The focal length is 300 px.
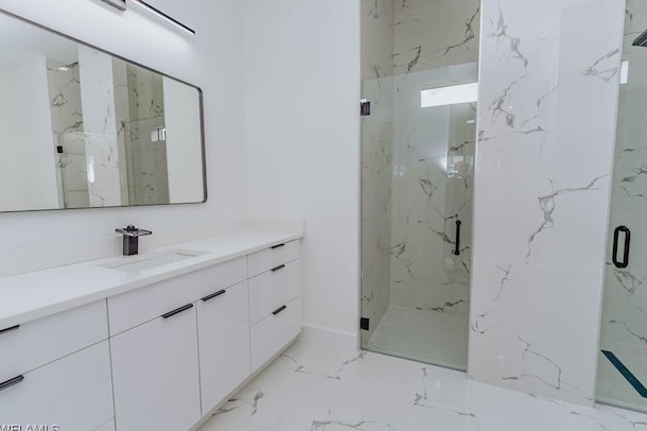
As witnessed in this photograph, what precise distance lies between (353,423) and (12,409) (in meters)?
1.40

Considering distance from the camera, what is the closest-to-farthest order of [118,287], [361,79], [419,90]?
[118,287] → [361,79] → [419,90]

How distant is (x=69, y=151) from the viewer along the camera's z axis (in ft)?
4.77

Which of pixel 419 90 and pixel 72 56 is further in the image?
pixel 419 90

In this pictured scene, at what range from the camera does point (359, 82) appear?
84.8 inches

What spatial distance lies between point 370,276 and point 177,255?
4.82ft

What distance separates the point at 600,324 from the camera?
171 centimetres

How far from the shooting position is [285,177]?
8.00 feet

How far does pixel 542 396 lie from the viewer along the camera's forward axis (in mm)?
1800

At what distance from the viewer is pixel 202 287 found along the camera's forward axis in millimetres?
1473

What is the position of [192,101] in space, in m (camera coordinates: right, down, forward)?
(-0.90, -0.78, 2.08)

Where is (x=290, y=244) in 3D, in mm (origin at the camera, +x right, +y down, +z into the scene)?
(-244, 215, 2218)

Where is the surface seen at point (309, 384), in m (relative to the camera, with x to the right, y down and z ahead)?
(-0.09, 1.08, 1.93)

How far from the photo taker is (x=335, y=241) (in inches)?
91.1

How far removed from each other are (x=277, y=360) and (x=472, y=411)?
4.22 feet

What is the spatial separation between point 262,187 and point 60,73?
1.39 meters

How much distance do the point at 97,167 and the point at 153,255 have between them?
1.77 feet

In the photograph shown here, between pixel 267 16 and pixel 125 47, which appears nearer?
pixel 125 47

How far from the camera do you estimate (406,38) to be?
307 cm

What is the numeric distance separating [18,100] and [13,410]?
1177mm

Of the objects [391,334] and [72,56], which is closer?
[72,56]

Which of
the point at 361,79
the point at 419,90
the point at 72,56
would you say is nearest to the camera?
the point at 72,56

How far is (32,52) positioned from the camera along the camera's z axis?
1.32 meters
